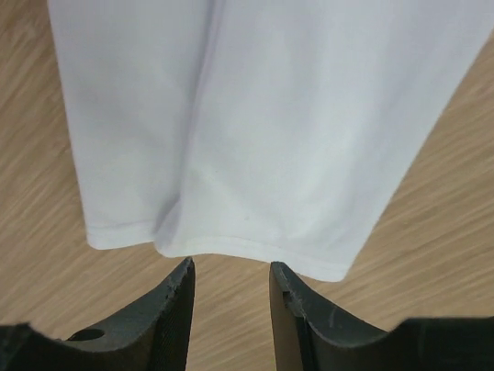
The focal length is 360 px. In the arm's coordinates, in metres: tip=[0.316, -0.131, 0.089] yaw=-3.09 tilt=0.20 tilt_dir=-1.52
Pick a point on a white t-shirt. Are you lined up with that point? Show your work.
White t-shirt: at (252, 129)
Spot straight below the gripper: (235, 170)
Gap right in the image ≈ 0.009 m
Gap up in the image ≈ 0.027 m
Image right, in the arm's axes = (cos(yaw), sin(yaw)) = (cos(-3.09), sin(-3.09)) = (-0.999, -0.052)
Image up, in the arm's axes = (-sin(yaw), cos(yaw)) = (0.052, -0.999)
Move = gap right × image right + gap up × image up = 0.009 × (-0.999, -0.052) + 0.027 × (0.052, -0.999) = (-0.008, -0.027) m
Target = tip + move = (0.316, -0.131) + (-0.008, -0.027) = (0.308, -0.158) m
Distance to move = √((-0.008)² + (-0.027)²) = 0.028 m
Lined up (within 0.02 m)? 0.028 ≥ 0.02, so no
